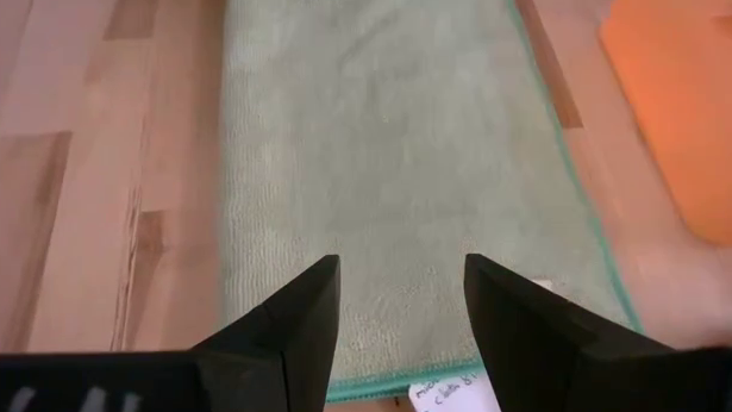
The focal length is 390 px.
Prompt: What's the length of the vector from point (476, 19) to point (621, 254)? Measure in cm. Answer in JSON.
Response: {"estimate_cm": 18.1}

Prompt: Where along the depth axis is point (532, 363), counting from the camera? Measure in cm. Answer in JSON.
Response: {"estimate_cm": 7.0}

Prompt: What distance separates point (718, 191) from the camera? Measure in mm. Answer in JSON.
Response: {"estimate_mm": 210}

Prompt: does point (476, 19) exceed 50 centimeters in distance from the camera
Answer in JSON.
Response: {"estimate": false}

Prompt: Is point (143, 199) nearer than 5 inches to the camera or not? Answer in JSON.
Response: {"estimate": false}

